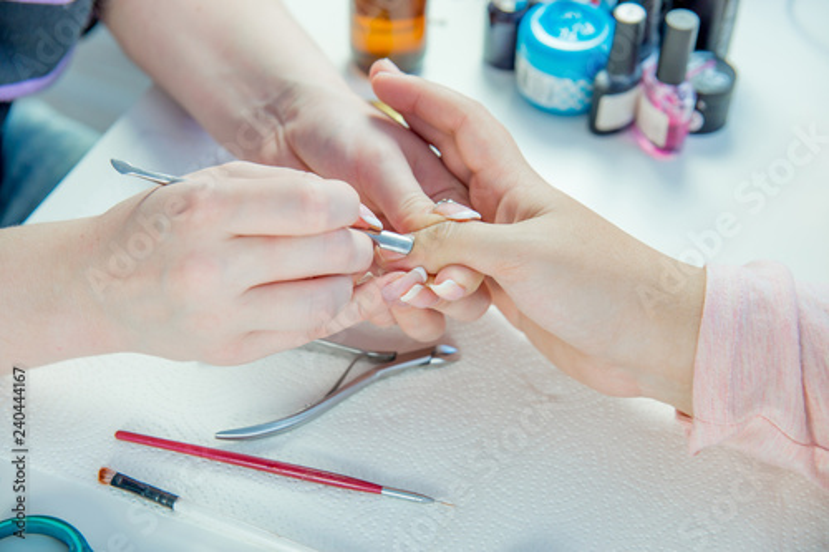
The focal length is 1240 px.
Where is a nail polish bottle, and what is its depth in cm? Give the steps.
Position in the image: (669, 87)
Edges: (659, 151), (683, 10)
Apparent size = √((683 - 659)² + (151 - 10)²) = 143 px
Actual size ≈ 6.6 cm
Depth = focal length · actual size / apparent size = 1240 · 6.6 / 143 = 57.2 cm
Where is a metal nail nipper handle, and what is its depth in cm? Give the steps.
Position in the image: (347, 392)
Edges: (218, 438), (453, 347)
Apparent size = √((453 - 218)² + (438 - 347)²) = 252 px
Actual size ≈ 10.3 cm
Depth = focal length · actual size / apparent size = 1240 · 10.3 / 252 = 50.7 cm
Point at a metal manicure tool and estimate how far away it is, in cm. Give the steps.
Position in the image: (375, 236)
Edges: (110, 159), (412, 246)
Apparent size = √((412 - 110)² + (246 - 159)²) = 314 px
Actual size ≈ 12.3 cm
Depth = focal length · actual size / apparent size = 1240 · 12.3 / 314 = 48.6 cm
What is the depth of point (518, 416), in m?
0.491
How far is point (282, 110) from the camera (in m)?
0.564
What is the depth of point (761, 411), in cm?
47.2
